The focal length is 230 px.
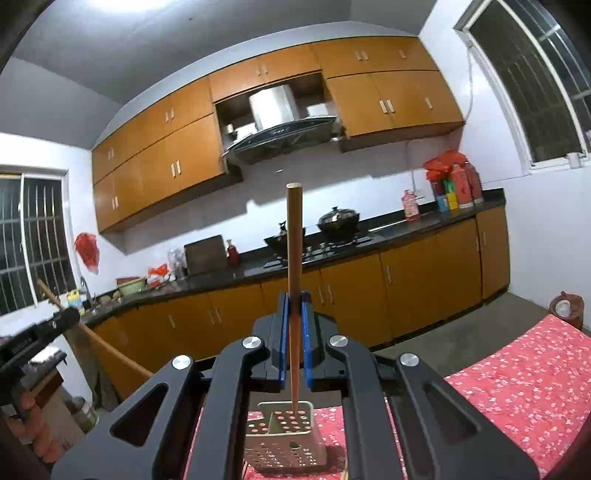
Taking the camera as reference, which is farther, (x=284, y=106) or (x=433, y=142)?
(x=433, y=142)

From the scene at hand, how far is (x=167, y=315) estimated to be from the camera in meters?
1.484

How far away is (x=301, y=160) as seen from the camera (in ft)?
6.167

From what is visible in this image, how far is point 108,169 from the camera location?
5.438ft

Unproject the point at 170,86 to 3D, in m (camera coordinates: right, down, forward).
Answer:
(-1.197, -1.472, 1.577)

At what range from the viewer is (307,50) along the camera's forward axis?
4.613 feet

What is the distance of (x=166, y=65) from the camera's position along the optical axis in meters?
1.436

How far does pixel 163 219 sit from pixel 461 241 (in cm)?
261.4

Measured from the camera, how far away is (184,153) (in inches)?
61.76

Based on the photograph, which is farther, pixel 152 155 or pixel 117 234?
pixel 117 234

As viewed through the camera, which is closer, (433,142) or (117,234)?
(433,142)

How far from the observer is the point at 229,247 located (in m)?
1.922

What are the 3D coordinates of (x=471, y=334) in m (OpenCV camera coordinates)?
(1.189, 0.641, 1.096)

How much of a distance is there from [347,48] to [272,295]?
2.051 m

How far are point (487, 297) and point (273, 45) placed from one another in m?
2.780

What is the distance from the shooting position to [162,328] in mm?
1502

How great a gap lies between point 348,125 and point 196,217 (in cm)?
154.7
